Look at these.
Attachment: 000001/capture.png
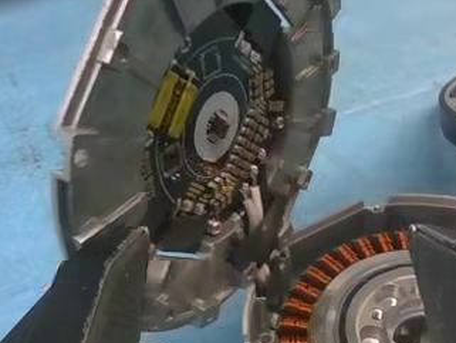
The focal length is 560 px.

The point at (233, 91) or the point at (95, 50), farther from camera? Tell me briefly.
The point at (233, 91) is more distant.
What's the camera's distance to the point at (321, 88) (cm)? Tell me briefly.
I'd estimate 14.7 cm.
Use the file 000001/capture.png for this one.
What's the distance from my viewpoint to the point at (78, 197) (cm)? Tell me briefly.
Close to 9.3 cm.
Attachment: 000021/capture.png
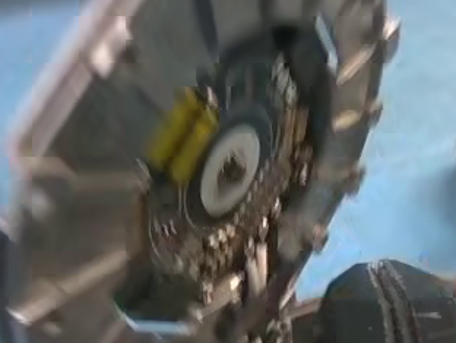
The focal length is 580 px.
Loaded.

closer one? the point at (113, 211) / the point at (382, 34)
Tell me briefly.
It's the point at (113, 211).
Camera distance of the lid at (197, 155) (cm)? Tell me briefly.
That's 9.0 cm.
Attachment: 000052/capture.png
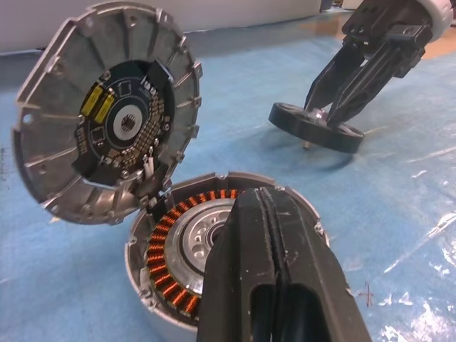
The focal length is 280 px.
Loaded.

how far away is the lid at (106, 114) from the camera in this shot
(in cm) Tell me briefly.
Close to 11.0 cm.
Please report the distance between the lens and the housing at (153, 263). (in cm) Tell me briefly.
Roughly 13.0 cm.
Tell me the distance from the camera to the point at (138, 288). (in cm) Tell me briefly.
About 11.1 cm.
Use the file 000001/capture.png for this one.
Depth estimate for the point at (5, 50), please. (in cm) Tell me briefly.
Looks like 35.1 cm.
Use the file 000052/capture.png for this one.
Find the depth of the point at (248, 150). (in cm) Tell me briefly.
24.8 cm.
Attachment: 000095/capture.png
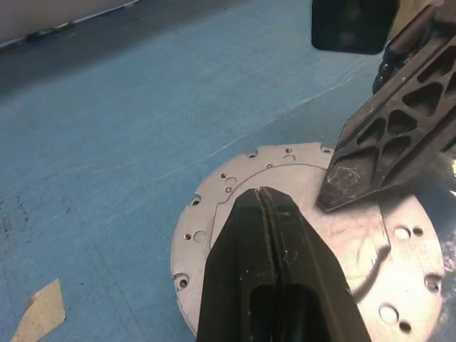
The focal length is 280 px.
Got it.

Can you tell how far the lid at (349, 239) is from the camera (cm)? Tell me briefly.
Around 9.5 cm.
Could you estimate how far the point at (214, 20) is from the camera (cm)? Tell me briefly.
38.8 cm, roughly.
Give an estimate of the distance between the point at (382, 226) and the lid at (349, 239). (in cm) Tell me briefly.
The distance is about 1.3 cm.
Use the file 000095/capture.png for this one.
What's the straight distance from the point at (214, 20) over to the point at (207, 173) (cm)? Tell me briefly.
Just about 29.5 cm.
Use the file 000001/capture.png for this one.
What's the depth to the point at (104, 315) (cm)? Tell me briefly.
7.5 cm from the camera.
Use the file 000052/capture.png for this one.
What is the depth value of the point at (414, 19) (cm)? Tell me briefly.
About 19.9 cm from the camera.
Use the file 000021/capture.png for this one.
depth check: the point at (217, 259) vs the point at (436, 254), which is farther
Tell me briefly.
I'd go with the point at (436, 254).
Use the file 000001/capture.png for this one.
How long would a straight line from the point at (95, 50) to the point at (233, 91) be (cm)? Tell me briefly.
They're about 4.6 cm apart.
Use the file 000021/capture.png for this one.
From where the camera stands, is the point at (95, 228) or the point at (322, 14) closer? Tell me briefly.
The point at (95, 228), by the look of it.
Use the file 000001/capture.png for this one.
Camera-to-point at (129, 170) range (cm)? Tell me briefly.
Its depth is about 10.5 cm.
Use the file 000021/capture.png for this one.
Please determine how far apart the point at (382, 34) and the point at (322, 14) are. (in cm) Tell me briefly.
Estimated: 2.1 cm.
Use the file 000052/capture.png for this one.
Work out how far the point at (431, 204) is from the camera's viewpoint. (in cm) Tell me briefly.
18.8 cm or so.
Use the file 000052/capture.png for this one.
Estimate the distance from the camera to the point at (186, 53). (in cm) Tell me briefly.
The depth is 12.9 cm.
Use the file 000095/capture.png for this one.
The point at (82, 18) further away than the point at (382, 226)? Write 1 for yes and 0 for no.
1
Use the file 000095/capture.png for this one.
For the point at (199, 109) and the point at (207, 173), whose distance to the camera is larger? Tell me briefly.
Farther: the point at (199, 109)
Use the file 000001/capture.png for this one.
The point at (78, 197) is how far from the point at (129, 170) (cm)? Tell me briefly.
Looks like 1.4 cm.
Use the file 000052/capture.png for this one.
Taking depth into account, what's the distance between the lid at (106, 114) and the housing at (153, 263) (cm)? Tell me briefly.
Estimated: 7.0 cm.
